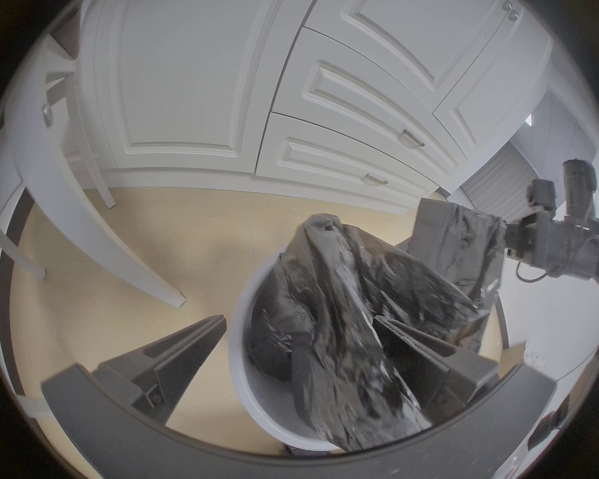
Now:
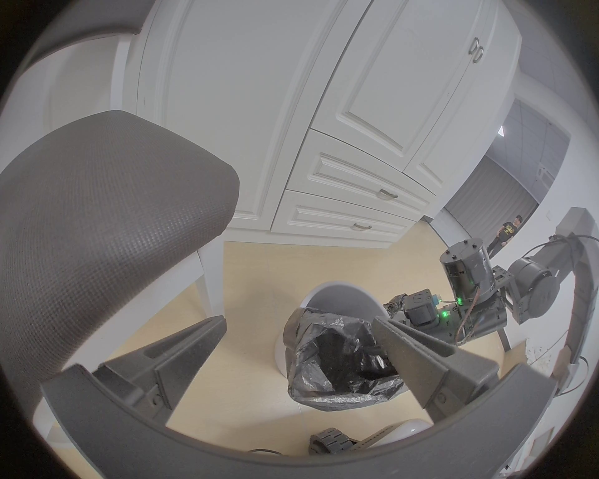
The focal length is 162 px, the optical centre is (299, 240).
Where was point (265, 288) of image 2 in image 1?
[242, 247]
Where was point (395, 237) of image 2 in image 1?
[413, 202]
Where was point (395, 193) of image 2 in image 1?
[422, 140]
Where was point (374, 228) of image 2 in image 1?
[391, 185]
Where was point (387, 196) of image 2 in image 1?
[411, 142]
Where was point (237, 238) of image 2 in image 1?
[213, 184]
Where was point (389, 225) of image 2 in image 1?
[409, 184]
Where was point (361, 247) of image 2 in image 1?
[372, 208]
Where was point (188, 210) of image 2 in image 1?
moved
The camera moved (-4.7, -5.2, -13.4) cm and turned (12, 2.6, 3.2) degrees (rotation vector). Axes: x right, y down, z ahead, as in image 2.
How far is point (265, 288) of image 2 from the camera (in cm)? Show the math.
In image 1: (242, 247)
Lens distortion: small
Without the rotation = (242, 247) rotated by (-12, -2.6, -3.2) degrees = (233, 286)
Shift in x = 233 - 265 = -32 px
Pixels from centre = 233 - 299 = -66 px
Depth = (focal length * move right - pixels from centre * move ahead) / shift = (162 * (-4.7) - (-66) * (-13.4)) / (-32) = (-761.4 - 884.4) / (-32) = -1645.8 / (-32) = 51.4 cm
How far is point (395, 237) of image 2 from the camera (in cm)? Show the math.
In image 1: (413, 202)
Lens distortion: too large to triangulate
Depth by eye ~ 87.5 cm
